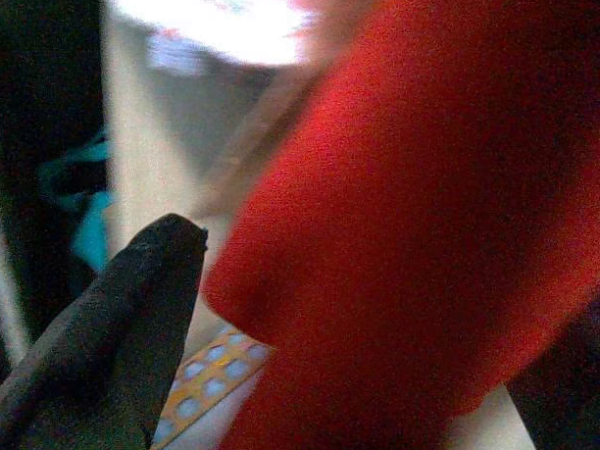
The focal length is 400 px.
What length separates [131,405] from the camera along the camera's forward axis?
0.06 m

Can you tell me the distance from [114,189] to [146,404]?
363mm

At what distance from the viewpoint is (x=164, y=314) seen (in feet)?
0.24

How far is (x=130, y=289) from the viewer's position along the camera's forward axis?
0.210ft

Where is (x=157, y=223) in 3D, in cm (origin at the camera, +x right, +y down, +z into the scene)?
(-3.0, 0.0, 8.5)

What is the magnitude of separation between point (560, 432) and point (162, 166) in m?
0.39

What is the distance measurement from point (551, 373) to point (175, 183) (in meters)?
0.40

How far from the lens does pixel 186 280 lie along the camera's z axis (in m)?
0.09

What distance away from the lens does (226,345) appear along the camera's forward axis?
0.59 m

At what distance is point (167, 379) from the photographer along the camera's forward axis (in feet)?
0.25

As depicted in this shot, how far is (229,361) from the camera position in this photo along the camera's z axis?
56.8 cm

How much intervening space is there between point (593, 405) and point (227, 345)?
1.877 feet

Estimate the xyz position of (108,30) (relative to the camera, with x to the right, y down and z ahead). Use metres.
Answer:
(-0.149, -0.151, 0.306)

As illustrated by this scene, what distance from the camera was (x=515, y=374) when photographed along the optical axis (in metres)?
0.07

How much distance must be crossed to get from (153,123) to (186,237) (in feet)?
1.06

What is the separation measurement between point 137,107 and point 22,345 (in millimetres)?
228

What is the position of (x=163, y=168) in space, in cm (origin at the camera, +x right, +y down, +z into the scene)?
(-13.9, -5.8, 40.3)

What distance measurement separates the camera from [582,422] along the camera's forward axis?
2.45 inches
